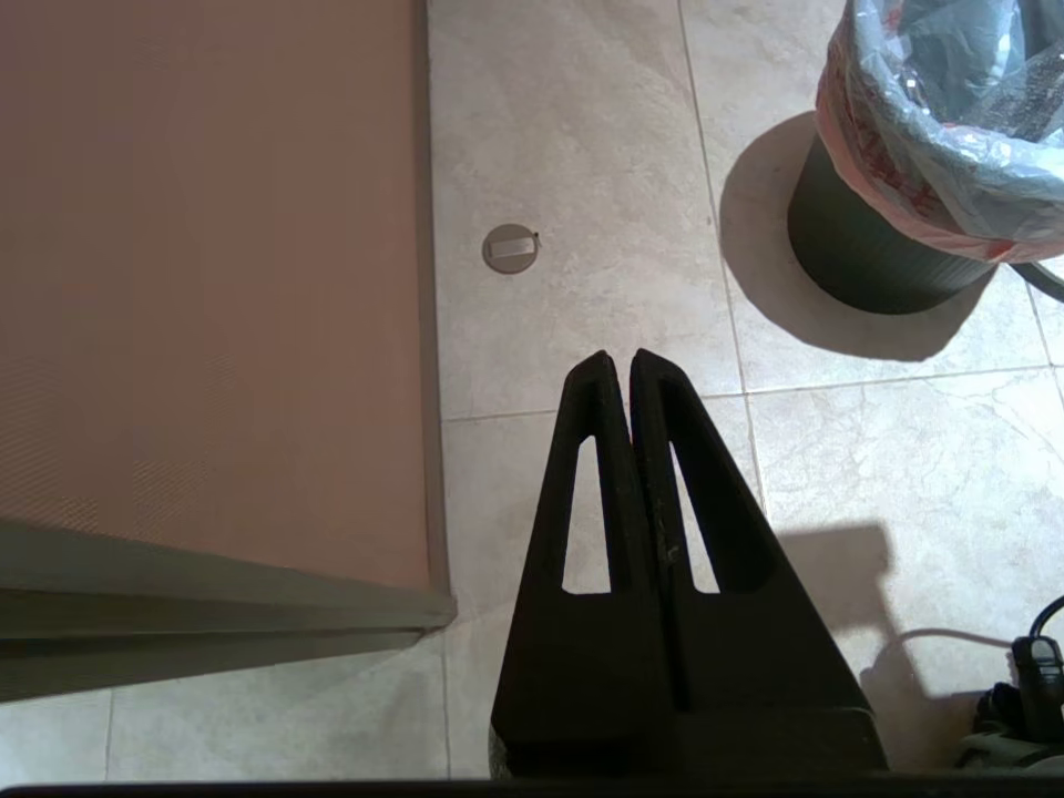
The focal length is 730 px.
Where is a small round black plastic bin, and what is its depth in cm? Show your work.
Position in the image: (876, 269)
Edges: (794, 194), (942, 301)
Size in the image = √((942 − 794)² + (301 − 194)²) = 183 px
Physical size ≈ 17.7 cm
Distance from the camera = focal length × physical size / size in the image = 730 × 17.7 / 183 = 70.6 cm
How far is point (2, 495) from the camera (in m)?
0.16
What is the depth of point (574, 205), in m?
0.80
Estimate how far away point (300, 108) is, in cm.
39.5
